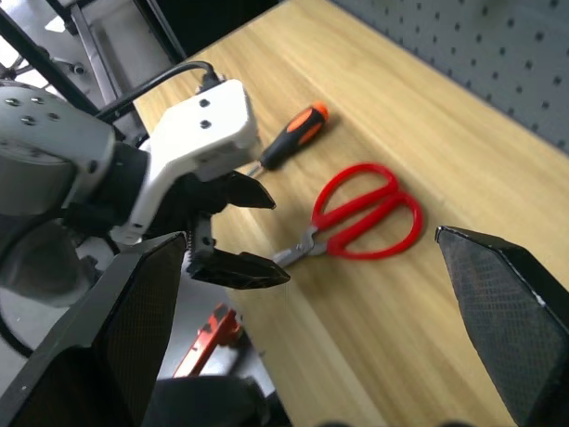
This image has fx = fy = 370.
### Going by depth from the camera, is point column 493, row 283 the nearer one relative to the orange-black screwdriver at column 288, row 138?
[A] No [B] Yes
B

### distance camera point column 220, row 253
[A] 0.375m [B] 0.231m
B

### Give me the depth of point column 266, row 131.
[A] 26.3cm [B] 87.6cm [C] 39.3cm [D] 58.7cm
C

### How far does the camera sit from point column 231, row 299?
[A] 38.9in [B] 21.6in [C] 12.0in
C

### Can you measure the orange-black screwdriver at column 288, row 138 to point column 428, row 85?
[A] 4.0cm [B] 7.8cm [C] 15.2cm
C

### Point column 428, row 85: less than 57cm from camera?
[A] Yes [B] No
A

